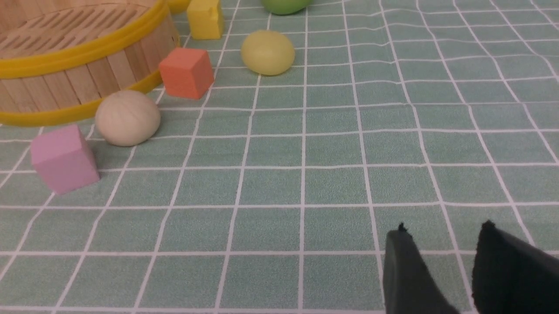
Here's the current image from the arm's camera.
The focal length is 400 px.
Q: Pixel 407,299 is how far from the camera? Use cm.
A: 8.1 centimetres
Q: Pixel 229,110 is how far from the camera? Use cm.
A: 38.5 centimetres
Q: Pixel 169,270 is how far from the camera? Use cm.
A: 25.2 centimetres
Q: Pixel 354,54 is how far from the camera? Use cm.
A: 41.3 centimetres
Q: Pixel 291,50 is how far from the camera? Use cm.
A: 40.2 centimetres
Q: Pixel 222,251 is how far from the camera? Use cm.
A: 26.0 centimetres
